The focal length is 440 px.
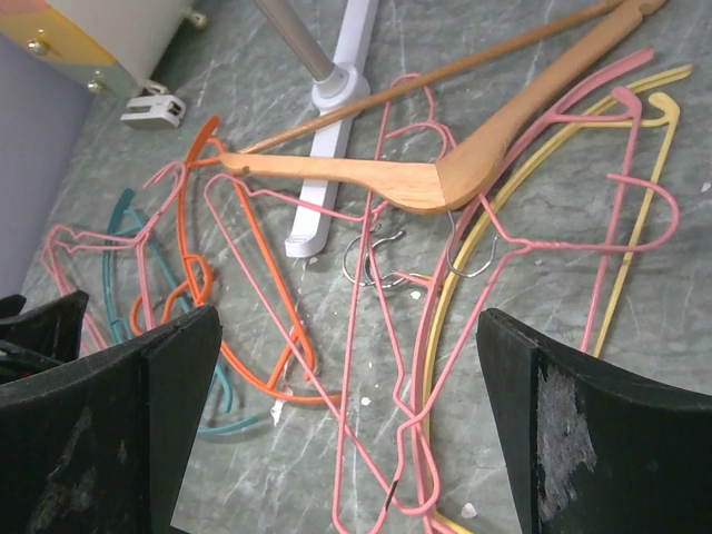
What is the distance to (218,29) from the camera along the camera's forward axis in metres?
0.64

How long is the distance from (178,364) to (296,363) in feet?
0.93

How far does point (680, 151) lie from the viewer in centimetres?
30.9

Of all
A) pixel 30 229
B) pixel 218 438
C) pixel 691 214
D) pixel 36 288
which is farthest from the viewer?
pixel 30 229

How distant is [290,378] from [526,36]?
372 mm

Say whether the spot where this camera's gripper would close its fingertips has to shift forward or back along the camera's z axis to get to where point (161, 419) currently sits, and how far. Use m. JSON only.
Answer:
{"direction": "back", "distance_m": 0.042}

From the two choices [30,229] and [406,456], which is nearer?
[406,456]

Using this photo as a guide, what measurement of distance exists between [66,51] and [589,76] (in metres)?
0.62

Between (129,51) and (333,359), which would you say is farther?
(129,51)

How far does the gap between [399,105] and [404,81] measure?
0.091 ft

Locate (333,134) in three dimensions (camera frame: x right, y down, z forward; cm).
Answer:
(-3.1, -13.0, 43.8)

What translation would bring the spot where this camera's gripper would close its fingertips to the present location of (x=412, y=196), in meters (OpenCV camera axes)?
(0.041, -0.071, 0.199)

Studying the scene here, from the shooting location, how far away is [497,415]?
0.13 meters

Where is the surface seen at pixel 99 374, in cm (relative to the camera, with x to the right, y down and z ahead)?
(-5.3, 2.2, 8.7)

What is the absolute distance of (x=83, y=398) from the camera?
79mm

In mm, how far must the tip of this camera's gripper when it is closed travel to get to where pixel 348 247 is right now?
259

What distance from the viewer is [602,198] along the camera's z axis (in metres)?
0.32

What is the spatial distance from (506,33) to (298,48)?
19.6 centimetres

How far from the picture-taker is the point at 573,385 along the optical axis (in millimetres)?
81

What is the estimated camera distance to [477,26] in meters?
0.43

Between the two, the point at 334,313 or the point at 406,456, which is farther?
the point at 334,313

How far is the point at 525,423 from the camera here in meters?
0.10

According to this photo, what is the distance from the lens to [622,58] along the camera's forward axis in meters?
0.35

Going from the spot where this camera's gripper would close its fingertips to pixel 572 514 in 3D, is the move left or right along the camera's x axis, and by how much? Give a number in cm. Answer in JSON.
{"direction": "right", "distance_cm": 4.3}

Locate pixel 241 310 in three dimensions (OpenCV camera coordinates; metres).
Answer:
(-0.123, 0.047, 0.441)

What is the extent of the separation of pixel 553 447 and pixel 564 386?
1.6 cm

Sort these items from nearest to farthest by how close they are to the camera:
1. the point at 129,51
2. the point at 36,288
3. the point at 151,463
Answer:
the point at 151,463, the point at 129,51, the point at 36,288
